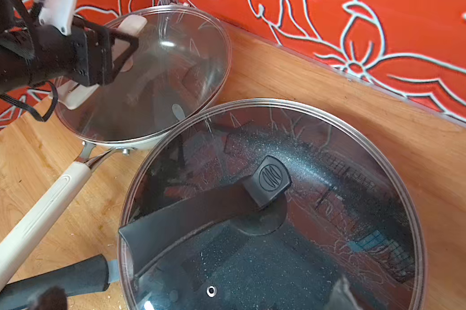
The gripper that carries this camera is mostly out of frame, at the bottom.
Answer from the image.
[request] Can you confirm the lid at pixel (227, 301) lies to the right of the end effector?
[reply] Yes.
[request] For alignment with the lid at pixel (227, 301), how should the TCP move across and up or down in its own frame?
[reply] Move the gripper 1 in to the right and 6 in down.
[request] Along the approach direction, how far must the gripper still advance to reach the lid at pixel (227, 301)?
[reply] 5 in in the pointing direction.
